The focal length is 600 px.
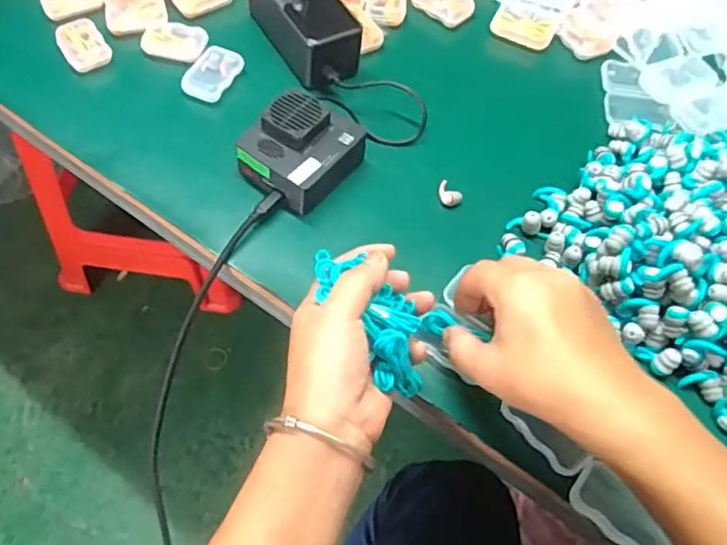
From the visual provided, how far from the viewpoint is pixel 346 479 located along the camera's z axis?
1.021 feet

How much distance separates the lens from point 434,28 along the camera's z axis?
583 millimetres

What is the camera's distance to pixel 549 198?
469 millimetres

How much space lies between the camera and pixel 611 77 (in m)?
0.56

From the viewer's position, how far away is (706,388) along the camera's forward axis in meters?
0.41

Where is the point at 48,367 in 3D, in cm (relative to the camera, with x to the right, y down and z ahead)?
(-61.2, 18.4, 110.0)

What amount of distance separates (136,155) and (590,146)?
1.208ft

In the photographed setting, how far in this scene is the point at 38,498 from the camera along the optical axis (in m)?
0.99

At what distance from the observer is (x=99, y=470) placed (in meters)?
1.03

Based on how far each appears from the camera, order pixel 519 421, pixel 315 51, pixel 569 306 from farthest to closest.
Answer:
pixel 315 51 → pixel 519 421 → pixel 569 306

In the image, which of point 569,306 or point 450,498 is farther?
point 450,498

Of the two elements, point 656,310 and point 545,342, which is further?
point 656,310

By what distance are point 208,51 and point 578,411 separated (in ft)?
1.35

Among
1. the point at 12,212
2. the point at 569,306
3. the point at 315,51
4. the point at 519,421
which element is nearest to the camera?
the point at 569,306

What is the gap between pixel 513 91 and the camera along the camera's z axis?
0.55 m

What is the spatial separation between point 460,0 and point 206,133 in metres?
0.28

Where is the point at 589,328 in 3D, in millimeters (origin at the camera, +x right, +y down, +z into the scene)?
(113, 28, 320)

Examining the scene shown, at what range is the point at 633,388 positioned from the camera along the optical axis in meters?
0.30

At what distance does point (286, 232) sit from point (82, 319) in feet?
2.92

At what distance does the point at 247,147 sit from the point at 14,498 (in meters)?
0.90

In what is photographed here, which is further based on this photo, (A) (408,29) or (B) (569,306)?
(A) (408,29)

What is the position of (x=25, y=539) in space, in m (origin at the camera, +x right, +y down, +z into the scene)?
(-0.571, 0.454, 0.958)

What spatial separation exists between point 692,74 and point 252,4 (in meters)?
0.39
